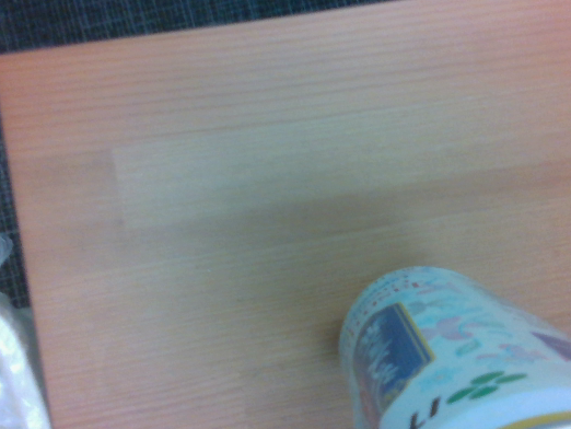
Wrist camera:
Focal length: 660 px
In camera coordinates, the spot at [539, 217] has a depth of 25 centimeters.
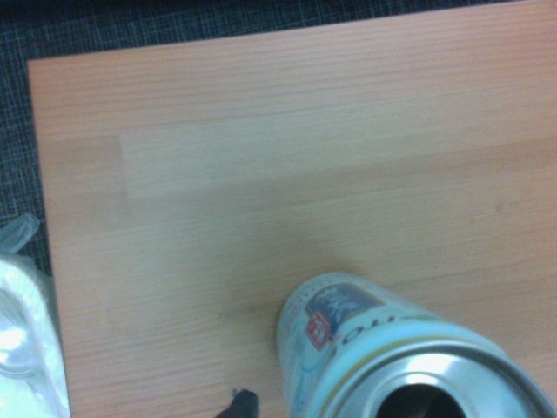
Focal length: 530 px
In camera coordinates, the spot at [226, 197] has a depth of 25 centimeters.
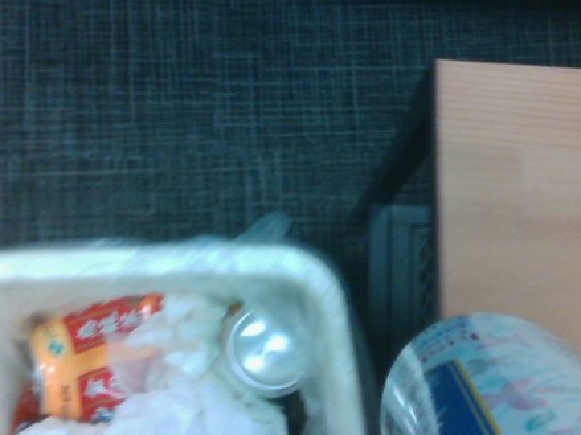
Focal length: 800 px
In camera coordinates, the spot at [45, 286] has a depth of 43 centimeters.
